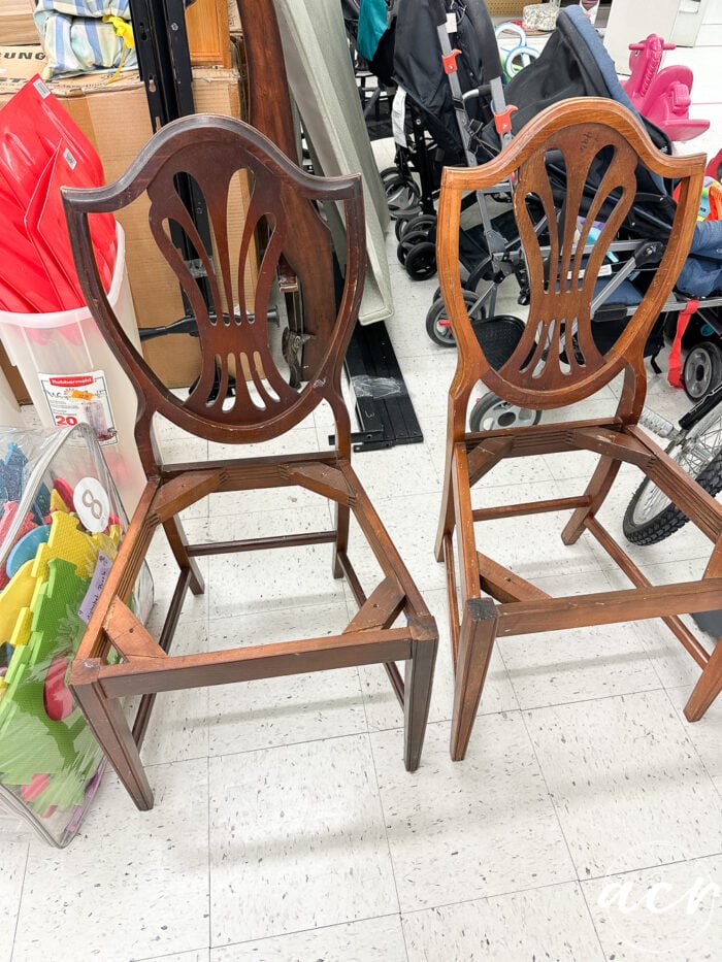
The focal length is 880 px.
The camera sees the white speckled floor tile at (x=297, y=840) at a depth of 1.41 metres.
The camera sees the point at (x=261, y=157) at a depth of 1.19 metres.
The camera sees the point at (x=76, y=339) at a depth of 1.60 metres.
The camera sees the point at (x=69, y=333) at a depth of 1.59 metres.
